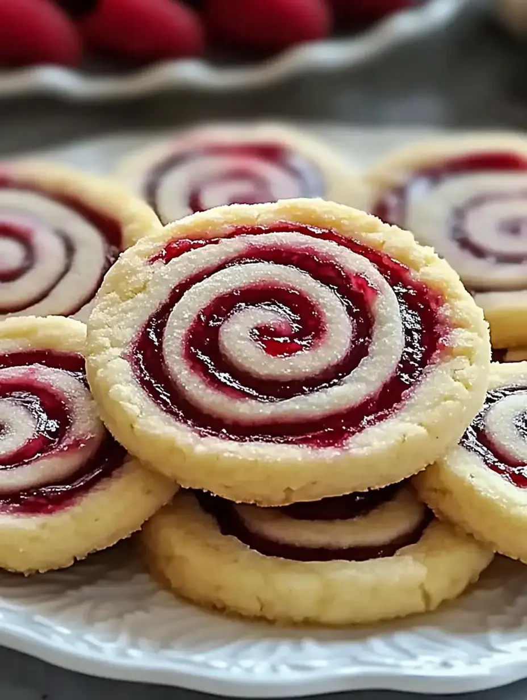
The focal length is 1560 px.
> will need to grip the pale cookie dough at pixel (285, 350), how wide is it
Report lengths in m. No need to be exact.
0.07 metres.
